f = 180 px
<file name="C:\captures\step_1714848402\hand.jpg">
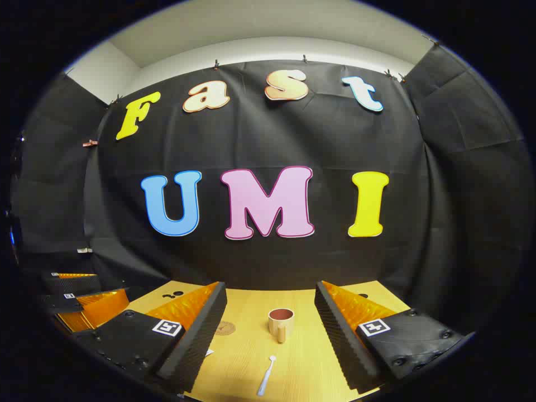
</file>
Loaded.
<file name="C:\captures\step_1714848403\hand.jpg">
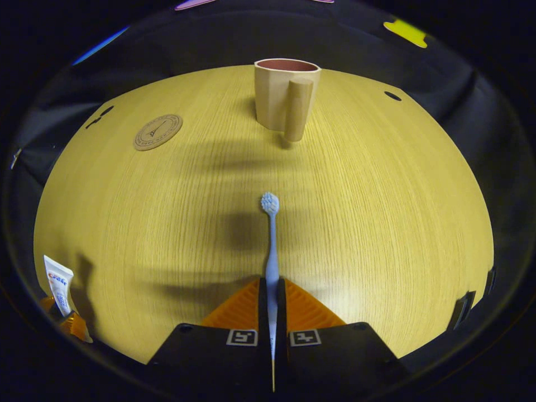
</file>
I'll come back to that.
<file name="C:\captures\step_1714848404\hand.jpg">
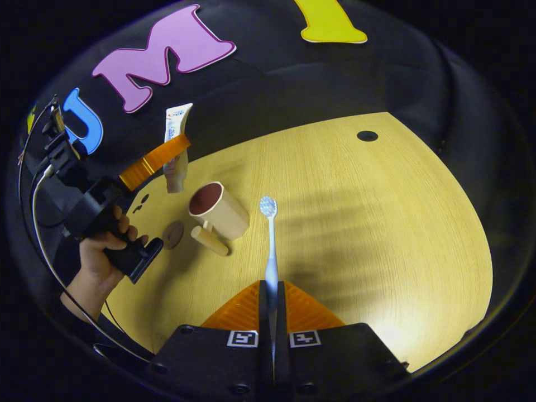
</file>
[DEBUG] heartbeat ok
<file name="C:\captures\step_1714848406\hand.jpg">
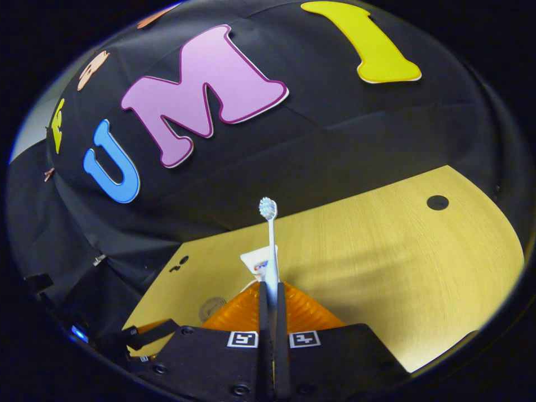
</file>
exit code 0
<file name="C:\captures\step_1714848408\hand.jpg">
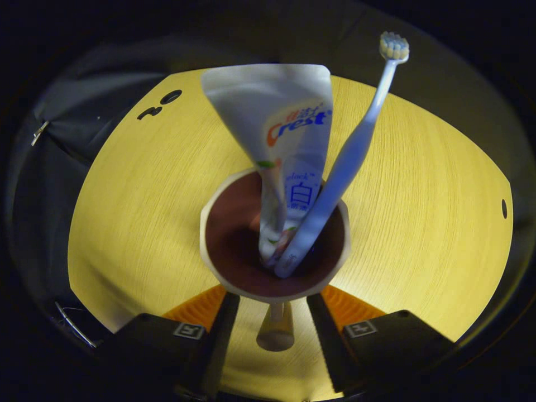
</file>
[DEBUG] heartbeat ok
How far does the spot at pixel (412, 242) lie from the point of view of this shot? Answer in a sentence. The spot at pixel (412, 242) sits about 0.162 m away.
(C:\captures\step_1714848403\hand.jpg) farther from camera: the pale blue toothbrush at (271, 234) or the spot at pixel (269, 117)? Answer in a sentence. The farther one is the spot at pixel (269, 117).
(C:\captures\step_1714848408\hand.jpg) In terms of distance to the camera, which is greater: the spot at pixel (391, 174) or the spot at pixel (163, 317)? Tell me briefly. the spot at pixel (391, 174)
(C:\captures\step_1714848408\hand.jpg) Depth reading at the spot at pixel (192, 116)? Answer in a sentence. It's 0.247 m away.
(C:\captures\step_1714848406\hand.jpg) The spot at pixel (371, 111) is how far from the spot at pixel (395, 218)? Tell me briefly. Roughly 0.252 m.
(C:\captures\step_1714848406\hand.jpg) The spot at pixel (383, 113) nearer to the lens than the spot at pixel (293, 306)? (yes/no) no
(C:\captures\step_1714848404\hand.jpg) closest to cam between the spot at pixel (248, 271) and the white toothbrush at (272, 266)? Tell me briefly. the white toothbrush at (272, 266)
